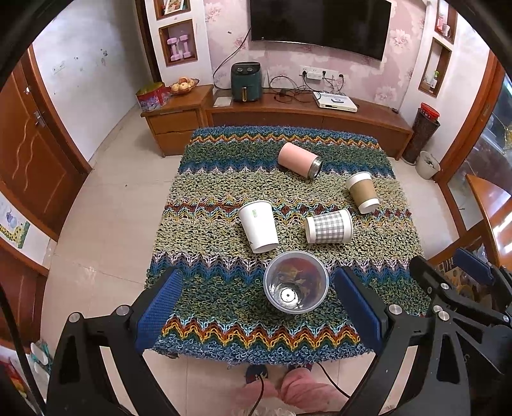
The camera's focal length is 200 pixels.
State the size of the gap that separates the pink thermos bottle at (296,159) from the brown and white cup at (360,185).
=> Approx. 2.8 inches
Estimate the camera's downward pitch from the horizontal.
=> Approx. 57°
